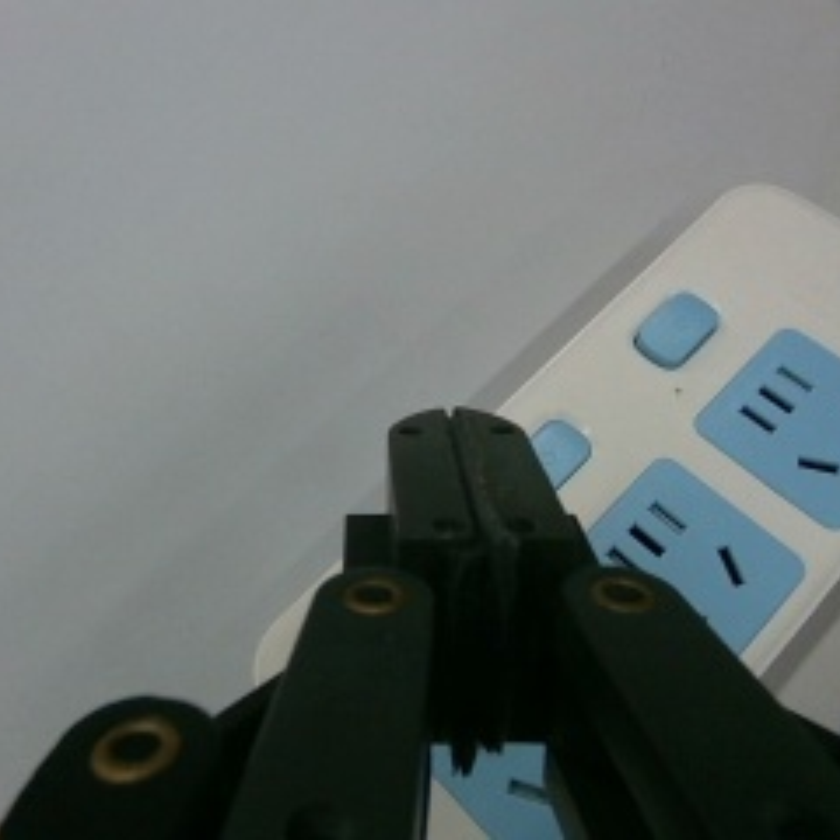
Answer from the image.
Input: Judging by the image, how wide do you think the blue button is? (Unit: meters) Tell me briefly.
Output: Maybe 0.012 m.
